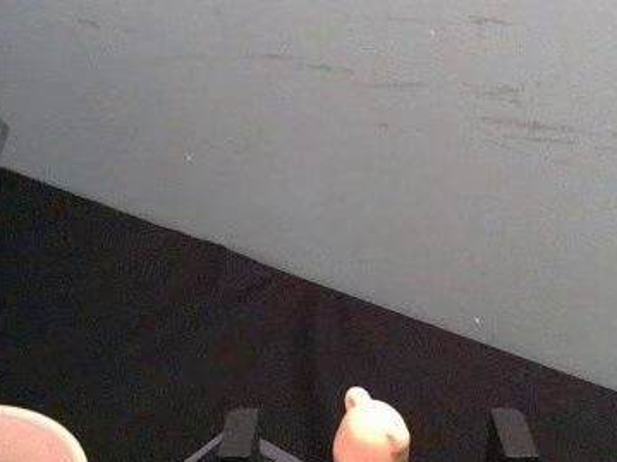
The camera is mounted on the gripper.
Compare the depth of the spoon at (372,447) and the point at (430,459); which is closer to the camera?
the spoon at (372,447)
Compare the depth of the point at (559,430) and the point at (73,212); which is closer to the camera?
the point at (559,430)
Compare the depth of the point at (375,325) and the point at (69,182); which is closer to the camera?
the point at (375,325)
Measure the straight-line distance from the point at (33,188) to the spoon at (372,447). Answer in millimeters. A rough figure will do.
691 mm
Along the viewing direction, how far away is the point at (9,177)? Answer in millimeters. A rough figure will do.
789 mm
